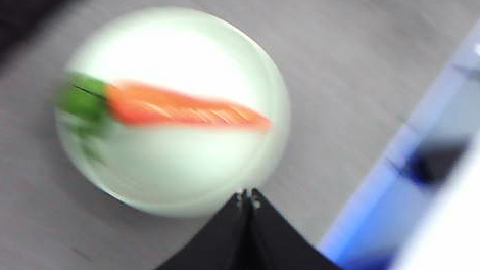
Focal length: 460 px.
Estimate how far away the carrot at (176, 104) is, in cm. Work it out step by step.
Real size ≈ 12.5 cm
Edge pixels: (108, 103), (245, 106)
Apparent size = √((245 - 108)² + (106 - 103)²) = 137 px
Depth = focal length · real size / apparent size = 460 · 12.5 / 137 = 42.0 cm
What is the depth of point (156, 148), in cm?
43.2
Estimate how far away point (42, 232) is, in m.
0.40
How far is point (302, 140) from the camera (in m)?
0.44
